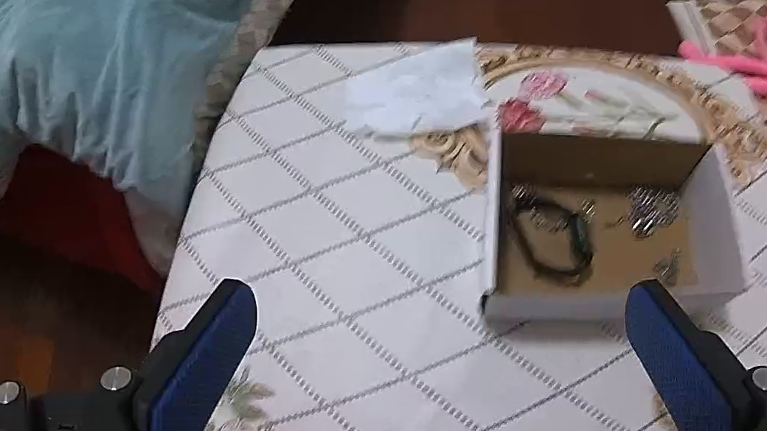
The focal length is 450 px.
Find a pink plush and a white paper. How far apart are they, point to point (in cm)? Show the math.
Pink plush: at (765, 81), depth ≈ 71.9 cm
White paper: at (433, 91), depth ≈ 42.5 cm
Difference in the image plane ≈ 65.7 cm
Depth difference = 71.9 - 42.5 = 29.4 cm
Distance = √(difference in the image plane² + depth difference²) = √(65.7² + 29.4²) = 72.0 cm
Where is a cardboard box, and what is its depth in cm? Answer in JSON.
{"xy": [572, 171], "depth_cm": 35.0}
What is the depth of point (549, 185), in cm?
36.7
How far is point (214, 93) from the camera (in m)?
0.46
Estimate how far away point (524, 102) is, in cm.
42.5
